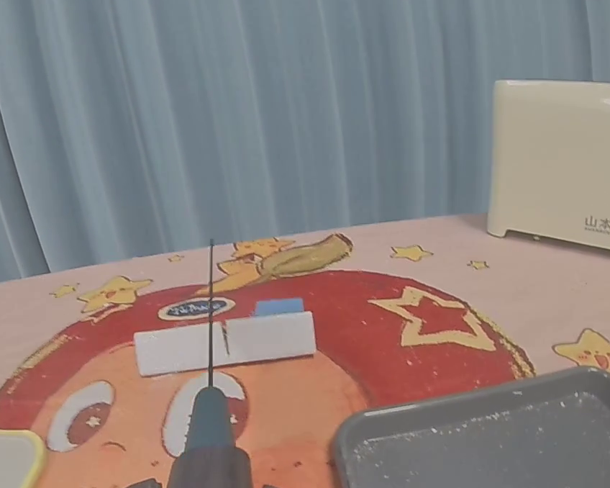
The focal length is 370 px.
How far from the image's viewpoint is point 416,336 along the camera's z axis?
0.794ft

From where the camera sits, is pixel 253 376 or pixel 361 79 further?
pixel 361 79

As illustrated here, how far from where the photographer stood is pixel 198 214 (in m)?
0.919

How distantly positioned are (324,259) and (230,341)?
0.175 m

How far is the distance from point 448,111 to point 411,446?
0.947m

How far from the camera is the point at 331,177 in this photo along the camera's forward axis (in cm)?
92.6

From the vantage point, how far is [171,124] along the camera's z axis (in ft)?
2.728

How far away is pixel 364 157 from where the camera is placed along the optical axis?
0.927 m

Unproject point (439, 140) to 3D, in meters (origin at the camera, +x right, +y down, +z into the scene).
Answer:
(0.338, -0.258, 0.938)

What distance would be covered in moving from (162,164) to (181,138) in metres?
0.083

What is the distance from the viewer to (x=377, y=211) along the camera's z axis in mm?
981

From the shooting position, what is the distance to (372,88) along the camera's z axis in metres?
0.883

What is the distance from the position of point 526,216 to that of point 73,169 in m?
0.948

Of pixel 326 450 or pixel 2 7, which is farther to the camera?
pixel 2 7

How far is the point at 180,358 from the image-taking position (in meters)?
0.218

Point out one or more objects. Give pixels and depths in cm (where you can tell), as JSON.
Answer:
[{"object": "cream toaster", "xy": [601, 170]}, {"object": "black knife", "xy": [210, 424]}, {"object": "small white block", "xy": [224, 341], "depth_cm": 22.1}]

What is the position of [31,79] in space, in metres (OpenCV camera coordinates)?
(-0.646, -0.439, 0.737)

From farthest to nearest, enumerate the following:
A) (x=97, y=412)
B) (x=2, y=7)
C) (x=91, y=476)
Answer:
1. (x=2, y=7)
2. (x=97, y=412)
3. (x=91, y=476)
